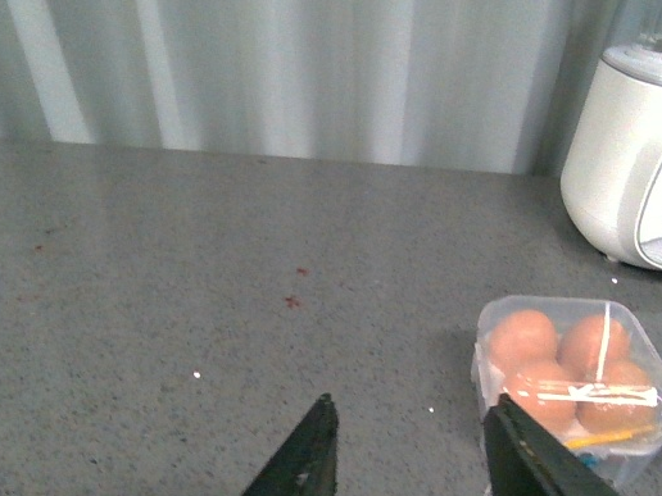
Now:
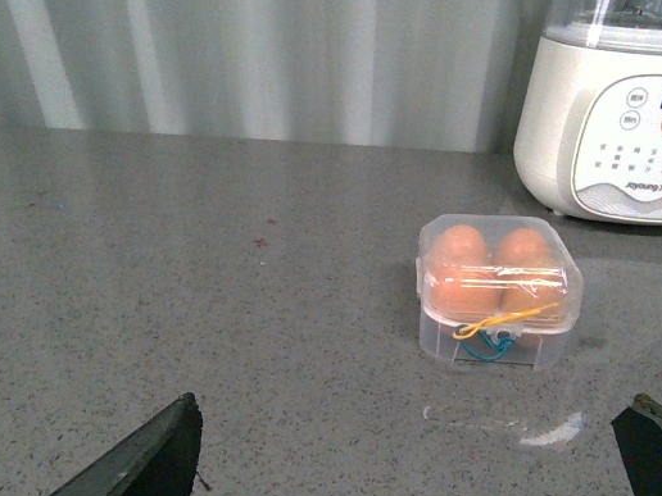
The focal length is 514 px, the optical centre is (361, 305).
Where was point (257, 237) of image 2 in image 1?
[287, 294]
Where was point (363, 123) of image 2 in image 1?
[393, 139]
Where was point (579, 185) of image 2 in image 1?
[643, 237]
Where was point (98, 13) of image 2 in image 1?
[107, 20]
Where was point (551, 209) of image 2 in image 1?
[604, 254]
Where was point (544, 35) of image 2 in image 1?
[606, 60]
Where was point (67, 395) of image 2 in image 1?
out of view
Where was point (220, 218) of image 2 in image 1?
[244, 266]
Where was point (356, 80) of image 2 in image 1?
[386, 94]
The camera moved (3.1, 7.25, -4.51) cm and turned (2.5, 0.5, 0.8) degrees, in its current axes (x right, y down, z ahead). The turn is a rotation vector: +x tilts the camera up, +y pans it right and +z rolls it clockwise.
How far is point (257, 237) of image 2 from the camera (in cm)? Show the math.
Match in image 1: (287, 294)
Lens distortion: small
Without the rotation = (287, 294) rotated by (-2.5, -0.5, -0.8) degrees = (282, 317)
Parallax in y = 317 − 237 = 80 px
Pixels from centre = 317 − 305 = 12 px
Depth = (focal length × move down − pixels from centre × move ahead) ÷ parallax = (514 × 7.25 − 12 × (-4.51)) ÷ 80 = (3726.5 − (-54.12)) ÷ 80 = 3780.62 ÷ 80 = 47.3 cm
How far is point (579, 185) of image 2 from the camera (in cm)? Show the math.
Match in image 1: (643, 237)
Lens distortion: small
Without the rotation = (643, 237) rotated by (-2.5, -0.5, -0.8) degrees = (635, 256)
Parallax in y = 256 − 185 = 71 px
Pixels from centre = 256 − 305 = -49 px
Depth = (focal length × move down − pixels from centre × move ahead) ÷ parallax = (514 × 7.25 − (-49) × (-4.51)) ÷ 71 = (3726.5 − 220.99) ÷ 71 = 3505.51 ÷ 71 = 49.4 cm
